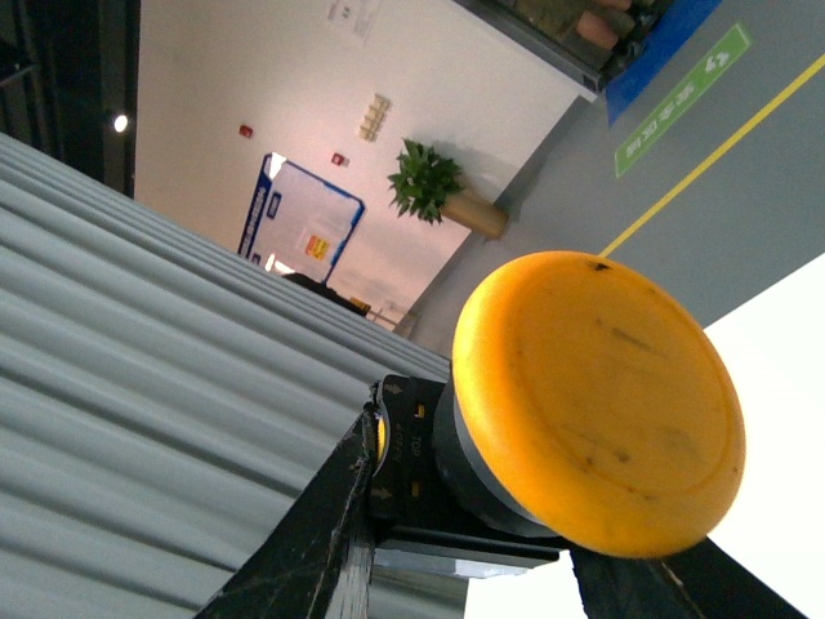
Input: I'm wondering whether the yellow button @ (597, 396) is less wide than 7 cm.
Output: Yes.
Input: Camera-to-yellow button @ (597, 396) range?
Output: It's 5.9 cm away.
